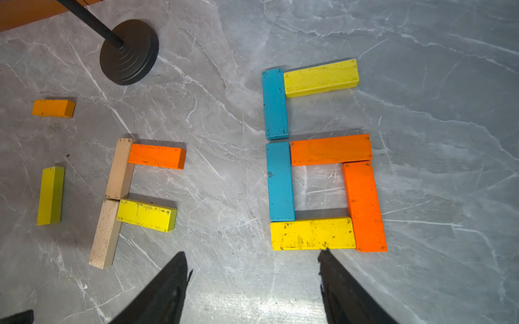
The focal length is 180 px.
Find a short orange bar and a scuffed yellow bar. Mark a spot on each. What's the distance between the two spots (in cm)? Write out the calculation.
Short orange bar: pixel (156, 155), depth ~ 27.3 cm
Scuffed yellow bar: pixel (146, 215), depth ~ 26.0 cm
Offset across the image ~ 7.9 cm
Depth offset = 27.3 - 26.0 = 1.3 cm
Straight-line distance = sqrt(offset across the image**2 + depth offset**2) = sqrt(7.9**2 + 1.3**2) = 8.0 cm
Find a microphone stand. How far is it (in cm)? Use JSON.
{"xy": [129, 52], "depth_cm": 31.4}
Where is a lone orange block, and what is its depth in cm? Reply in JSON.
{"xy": [53, 108], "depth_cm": 34.5}
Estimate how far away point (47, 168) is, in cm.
32.3
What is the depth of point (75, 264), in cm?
29.4
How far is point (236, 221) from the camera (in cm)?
24.4
